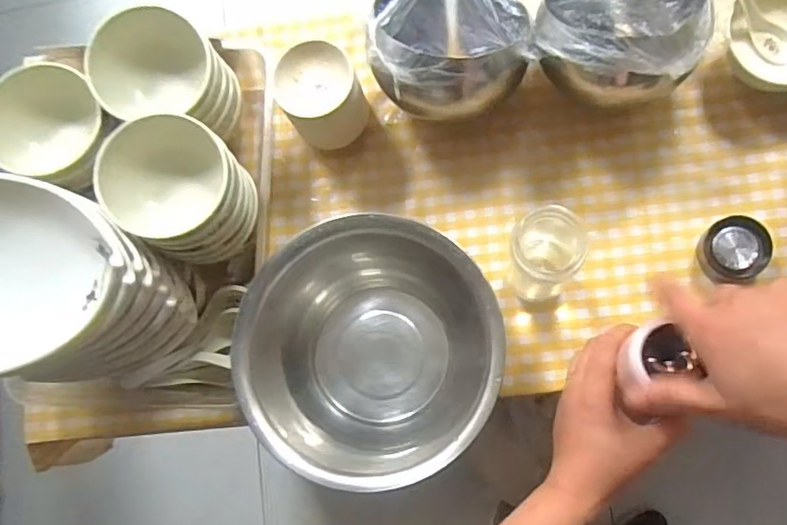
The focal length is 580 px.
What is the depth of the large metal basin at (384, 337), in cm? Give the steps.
Endpoints: (366, 214), (366, 493)
Physical size ≈ 29.5 cm
Size in pixels = 493 - 214 = 279 px
Depth = focal length * physical size / size in pixels = 580 * 29.5 / 279 = 61.3 cm
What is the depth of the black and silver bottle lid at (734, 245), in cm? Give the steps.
Endpoints: (696, 250), (773, 250)
Physical size ≈ 8.2 cm
Size in pixels = 773 - 696 = 77 px
Depth = focal length * physical size / size in pixels = 580 * 8.2 / 77 = 61.8 cm
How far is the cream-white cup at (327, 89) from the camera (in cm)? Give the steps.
Endpoints: (288, 49), (357, 140)
Physical size ≈ 12.7 cm
Size in pixels = sqrt((357 - 288)^2 + (140 - 49)^2) = 114 px
Depth = focal length * physical size / size in pixels = 580 * 12.7 / 114 = 64.6 cm
